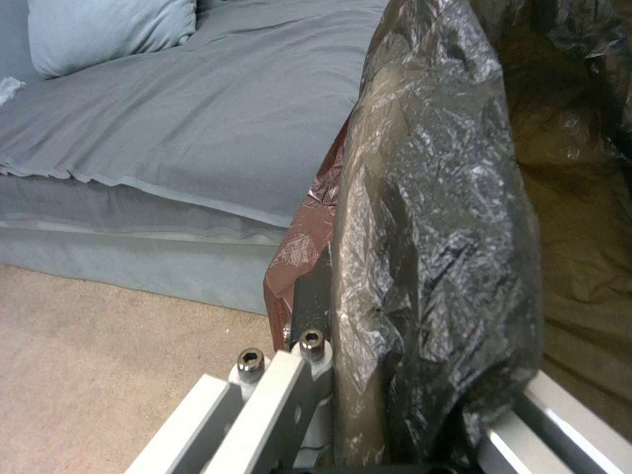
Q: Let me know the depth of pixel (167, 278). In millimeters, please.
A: 692 mm
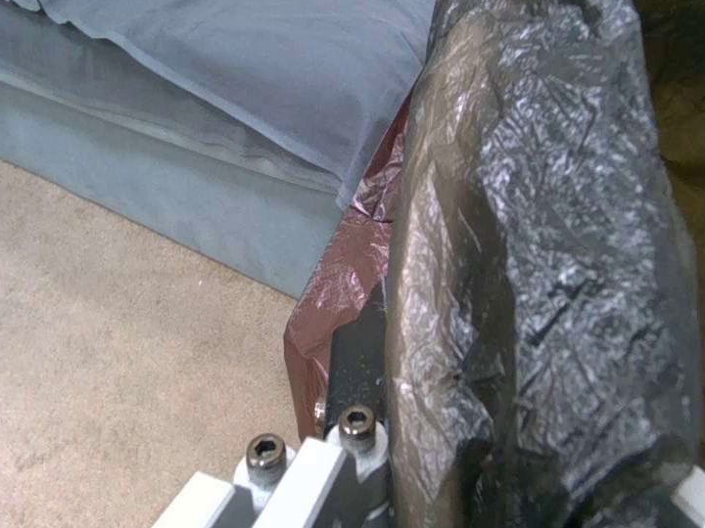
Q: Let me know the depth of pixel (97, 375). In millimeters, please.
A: 643 mm
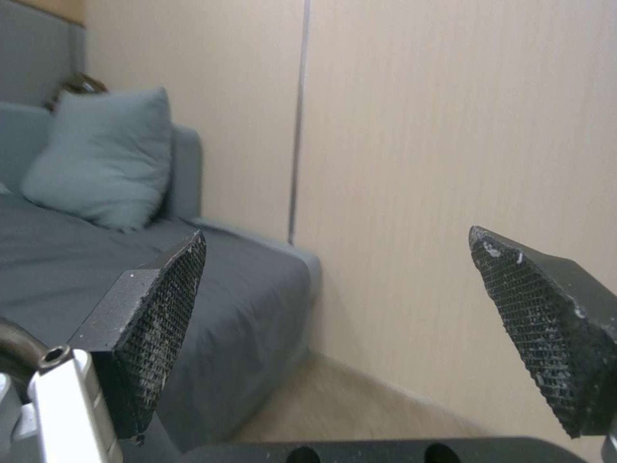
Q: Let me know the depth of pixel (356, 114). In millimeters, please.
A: 968 mm
